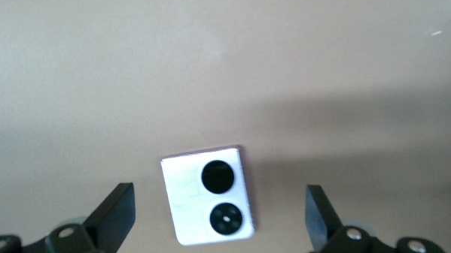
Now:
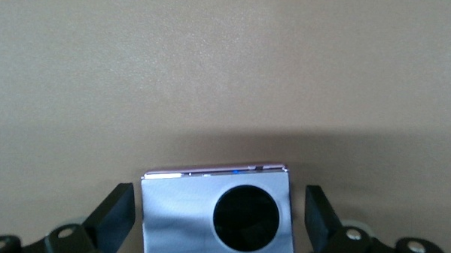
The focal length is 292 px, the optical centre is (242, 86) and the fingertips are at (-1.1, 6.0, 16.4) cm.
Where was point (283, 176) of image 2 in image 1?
[234, 151]
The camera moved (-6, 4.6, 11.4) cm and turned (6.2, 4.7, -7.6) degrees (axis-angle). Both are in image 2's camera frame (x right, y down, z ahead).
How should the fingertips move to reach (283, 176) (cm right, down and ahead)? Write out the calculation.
Same point in image 1: (234, 151)
Lens distortion: small
Without the rotation = (234, 151) rotated by (-6.2, -4.7, 7.6) degrees = (198, 182)
Disparity in x = 198 - 283 = -85 px
Pixels from centre = 198 - 242 = -44 px
Depth = (focal length * move right - pixels from centre * move ahead) / disparity = (292 * (-6) - (-44) * 11.4) / (-85) = (-1752 - (-501.6)) / (-85) = -1250.4 / (-85) = 14.7 cm
Right of the camera = (x - centre x) * depth / focal length = (283 - 242) * 14.7 / 292 = 2.1 cm
Down from the camera = (y - centre y) * depth / focal length = (176 - 86) * 14.7 / 292 = 4.5 cm
From the fingertips = (right, down, depth) - fingertips = (2.1, 4.5, 14.7) - (-1.1, 6.0, 16.4) = (3.2, -1.5, -1.7) cm
Would the fingertips close on that exact spot? maybe
